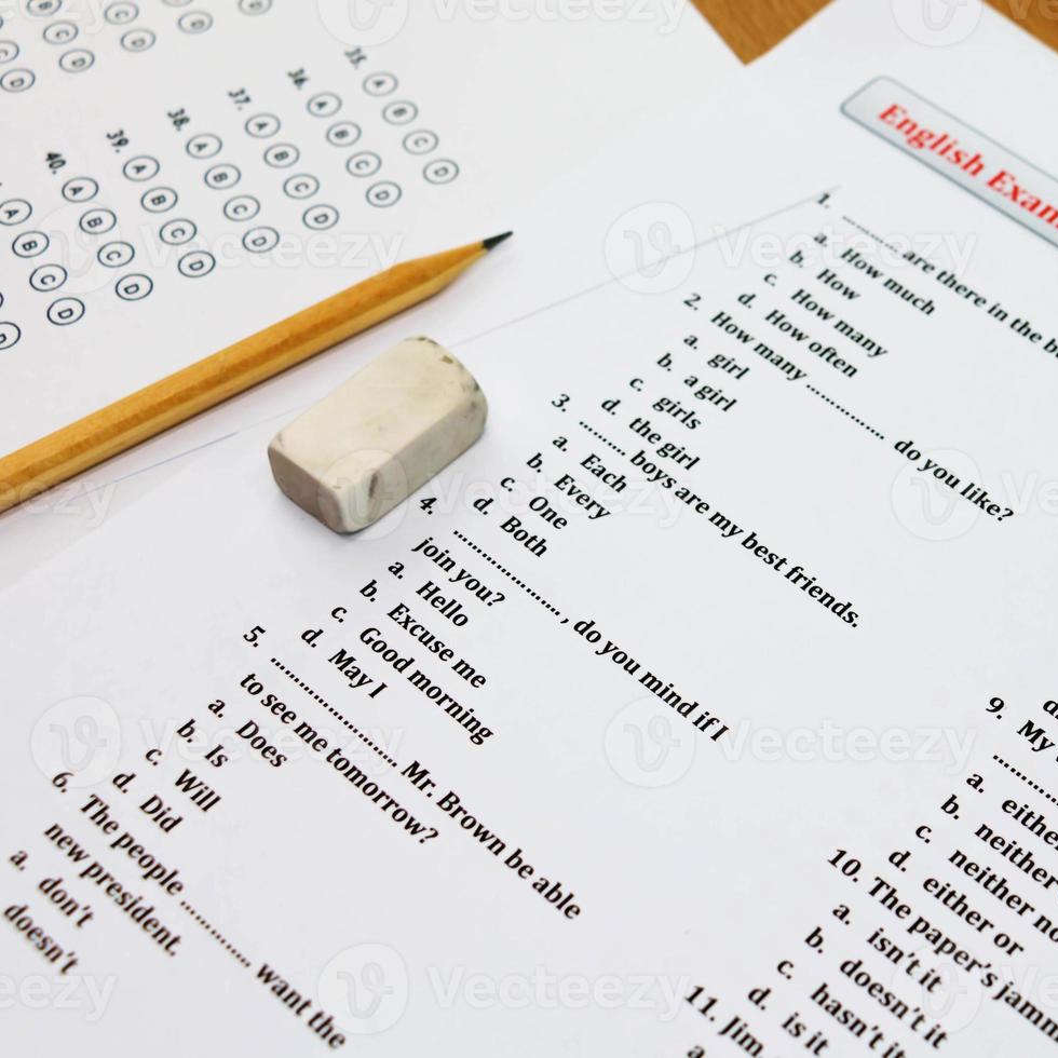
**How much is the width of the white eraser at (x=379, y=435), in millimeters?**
It's about 19mm across.

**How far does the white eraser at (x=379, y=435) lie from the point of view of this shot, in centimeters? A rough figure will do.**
31cm or so.

